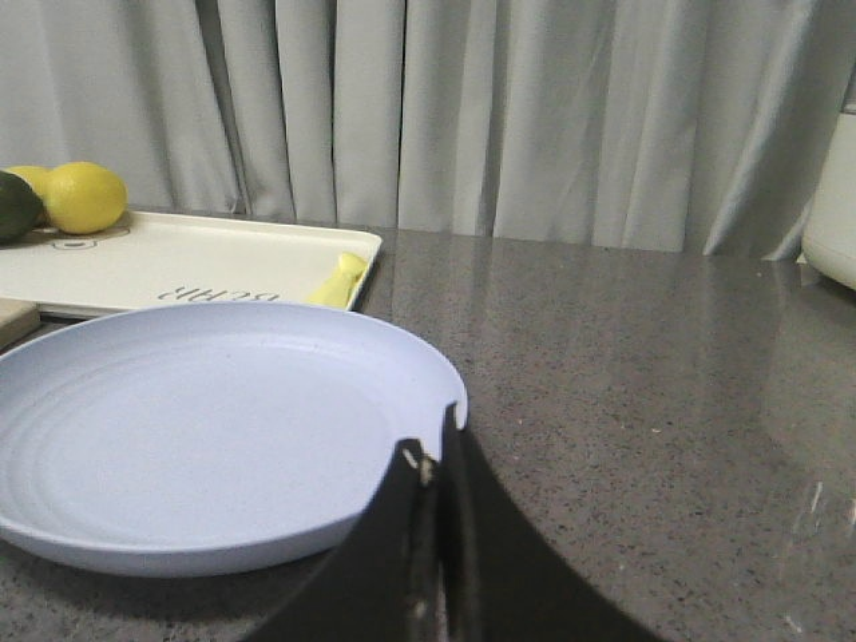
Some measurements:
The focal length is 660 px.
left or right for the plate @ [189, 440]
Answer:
Left
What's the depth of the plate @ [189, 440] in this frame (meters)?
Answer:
About 0.317m
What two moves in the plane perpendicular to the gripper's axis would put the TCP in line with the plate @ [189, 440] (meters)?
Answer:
0.117m left; 0.101m down
